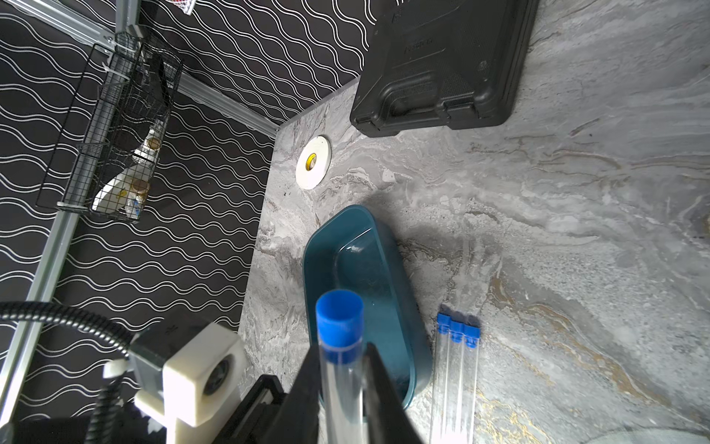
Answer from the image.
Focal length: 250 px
wrist cam: the test tube at pixel 338,306 above or below the jaws' center line, how far
Answer in m. Positive means up.
+0.031
How far left/right must the TCP travel to sit in line with the teal tray at pixel 351,256, in m? Count right as positive.
+0.009
Please say whether the blue cap at pixel 472,332 lies to the right of the robot's hand. (Y/N)
Y
